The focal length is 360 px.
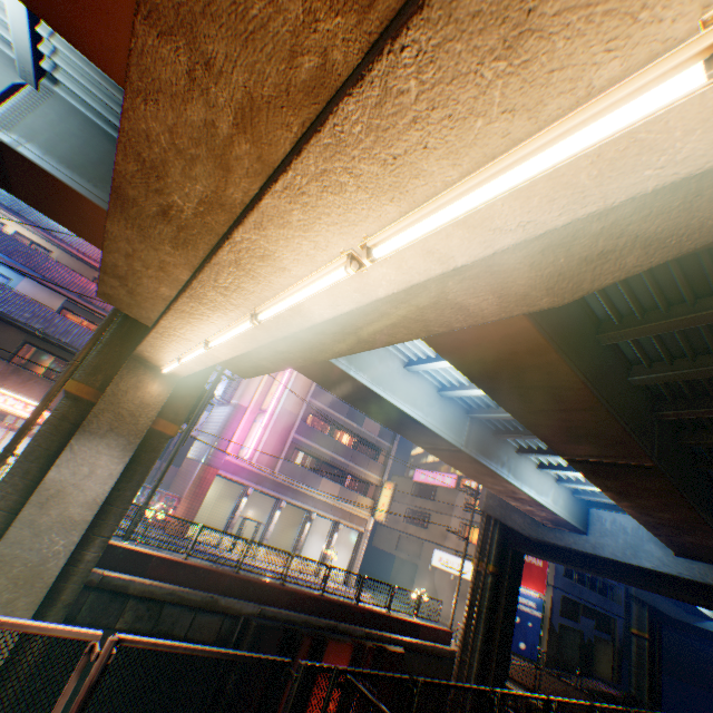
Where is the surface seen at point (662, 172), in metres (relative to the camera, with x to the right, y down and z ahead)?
(1.63, -0.98, 1.90)

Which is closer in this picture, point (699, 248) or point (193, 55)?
point (193, 55)

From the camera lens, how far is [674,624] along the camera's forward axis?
3228cm

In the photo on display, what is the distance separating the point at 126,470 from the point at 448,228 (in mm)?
11675

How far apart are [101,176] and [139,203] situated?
10.8 ft

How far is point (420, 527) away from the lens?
3894cm

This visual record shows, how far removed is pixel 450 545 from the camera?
35.3m

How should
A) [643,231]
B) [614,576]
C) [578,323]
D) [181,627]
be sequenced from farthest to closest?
[614,576], [181,627], [578,323], [643,231]

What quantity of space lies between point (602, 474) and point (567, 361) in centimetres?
592

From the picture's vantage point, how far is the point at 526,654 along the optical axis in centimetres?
2784

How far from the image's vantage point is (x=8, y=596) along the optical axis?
848cm

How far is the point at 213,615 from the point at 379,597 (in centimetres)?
2210

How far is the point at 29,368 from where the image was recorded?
20.0 metres

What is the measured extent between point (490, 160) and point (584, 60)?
1.97ft

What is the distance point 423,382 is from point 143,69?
10245 millimetres

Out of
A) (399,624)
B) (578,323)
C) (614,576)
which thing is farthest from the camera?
(399,624)

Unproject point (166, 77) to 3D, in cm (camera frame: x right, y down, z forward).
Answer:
(-166, -244, 311)

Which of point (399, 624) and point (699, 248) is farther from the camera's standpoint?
point (399, 624)

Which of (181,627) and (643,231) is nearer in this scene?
(643,231)

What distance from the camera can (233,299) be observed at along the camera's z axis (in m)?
5.03

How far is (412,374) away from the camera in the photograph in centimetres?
1160

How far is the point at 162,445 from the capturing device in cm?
1123

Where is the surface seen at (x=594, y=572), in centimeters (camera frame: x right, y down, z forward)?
(1179, 1069, 1767)
